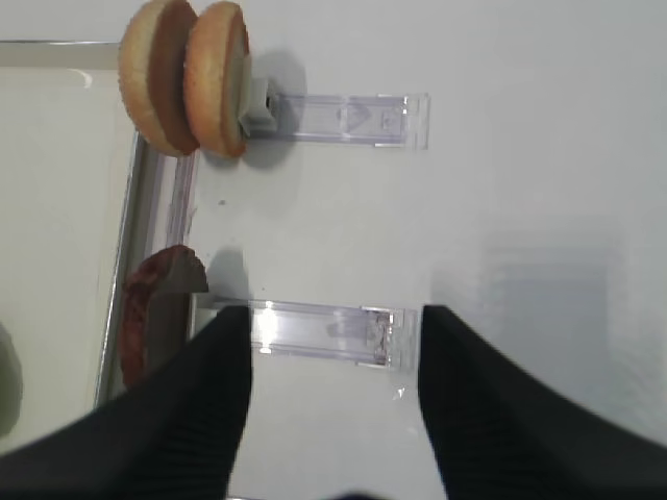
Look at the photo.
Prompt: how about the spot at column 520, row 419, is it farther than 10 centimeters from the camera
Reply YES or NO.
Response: NO

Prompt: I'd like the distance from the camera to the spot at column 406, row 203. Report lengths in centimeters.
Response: 34.8

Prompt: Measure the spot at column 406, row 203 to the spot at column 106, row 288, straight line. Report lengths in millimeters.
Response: 222

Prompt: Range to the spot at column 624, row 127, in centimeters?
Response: 33.8

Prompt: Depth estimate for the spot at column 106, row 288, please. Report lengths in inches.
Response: 14.4

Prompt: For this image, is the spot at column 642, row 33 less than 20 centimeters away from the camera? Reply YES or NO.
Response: NO

